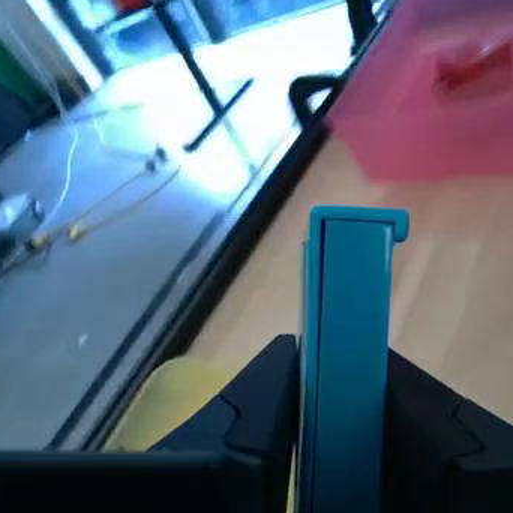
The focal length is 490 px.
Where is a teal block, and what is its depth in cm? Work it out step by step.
Pixel: (347, 327)
Edge pixels: (300, 368), (385, 376)
Apparent size = √((385 − 300)² + (376 − 368)²) = 85 px
Actual size ≈ 1.4 cm
Depth = focal length × actual size / apparent size = 490 × 1.4 / 85 = 8.1 cm
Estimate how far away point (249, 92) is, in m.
3.042
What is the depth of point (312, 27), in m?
3.296
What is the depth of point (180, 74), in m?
3.787
